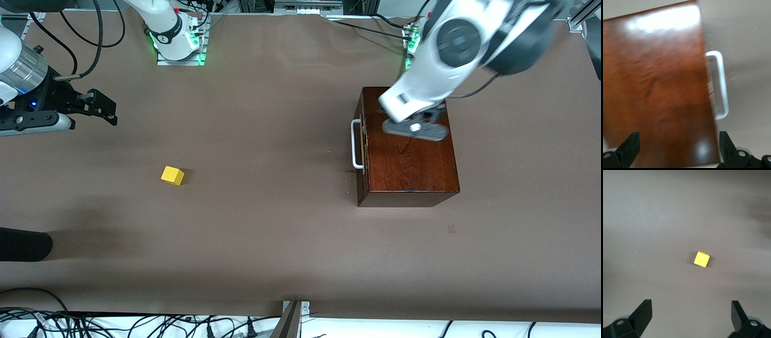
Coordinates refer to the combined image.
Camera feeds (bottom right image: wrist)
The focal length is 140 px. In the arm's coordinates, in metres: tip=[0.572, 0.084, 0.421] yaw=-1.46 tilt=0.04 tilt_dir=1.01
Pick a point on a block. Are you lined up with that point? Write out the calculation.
Block: at (702, 259)
Spot straight below the gripper: (701, 260)
Offset right in the image ≈ 0.004 m
Offset up in the image ≈ 0.007 m
Image right, in the arm's axes = (cos(yaw), sin(yaw)) = (cos(-1.46), sin(-1.46)) = (0.111, -0.994)
Image up, in the arm's axes = (-sin(yaw), cos(yaw)) = (0.994, 0.111)
Move = offset right × image right + offset up × image up = 0.004 × (0.111, -0.994) + 0.007 × (0.994, 0.111) = (0.007, -0.003) m
Target = tip + move = (0.572, 0.084) + (0.007, -0.003) = (0.579, 0.081) m
Length of the move = √(0.007² + (-0.003)²) = 0.008 m
Lined up (within 0.02 m)? 0.008 < 0.02, so yes
